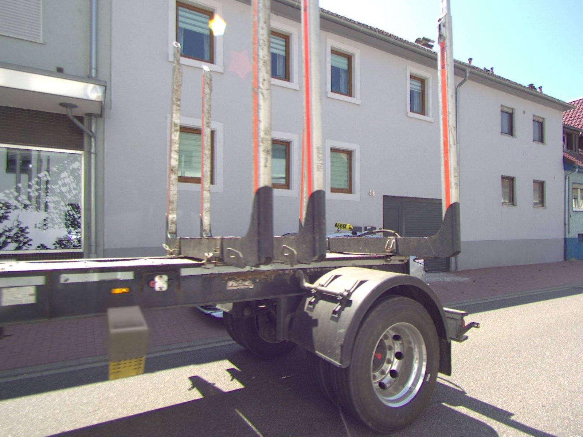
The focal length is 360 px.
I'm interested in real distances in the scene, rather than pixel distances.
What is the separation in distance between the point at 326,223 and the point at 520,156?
15995 millimetres

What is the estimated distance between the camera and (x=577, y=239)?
17744 mm

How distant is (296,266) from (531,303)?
6.35 metres

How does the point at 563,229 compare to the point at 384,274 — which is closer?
the point at 384,274

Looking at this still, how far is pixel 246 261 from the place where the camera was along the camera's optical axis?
113 inches

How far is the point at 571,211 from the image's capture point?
17477 millimetres

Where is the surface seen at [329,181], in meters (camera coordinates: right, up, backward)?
(0.26, 0.23, -2.40)

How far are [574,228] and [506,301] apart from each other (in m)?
14.0

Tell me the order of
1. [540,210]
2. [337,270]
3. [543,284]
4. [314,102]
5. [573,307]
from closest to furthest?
[314,102] → [337,270] → [573,307] → [543,284] → [540,210]

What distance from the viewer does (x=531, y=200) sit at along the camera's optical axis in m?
15.9

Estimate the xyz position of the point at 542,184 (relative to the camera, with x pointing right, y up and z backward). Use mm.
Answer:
(11193, 1477, -16066)

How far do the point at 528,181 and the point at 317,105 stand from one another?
16411 mm

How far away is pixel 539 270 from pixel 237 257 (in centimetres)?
1292

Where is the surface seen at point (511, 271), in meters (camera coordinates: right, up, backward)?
(7.26, -1.68, -11.88)

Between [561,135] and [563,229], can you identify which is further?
[561,135]

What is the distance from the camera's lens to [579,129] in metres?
21.2

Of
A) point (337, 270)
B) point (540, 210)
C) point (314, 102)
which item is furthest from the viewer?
point (540, 210)

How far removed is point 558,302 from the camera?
7435 millimetres

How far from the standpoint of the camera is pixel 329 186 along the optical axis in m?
2.38

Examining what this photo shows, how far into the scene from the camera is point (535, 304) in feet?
23.2

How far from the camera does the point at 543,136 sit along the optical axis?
52.8 ft

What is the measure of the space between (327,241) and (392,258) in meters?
1.62

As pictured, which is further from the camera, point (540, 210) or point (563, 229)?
point (563, 229)
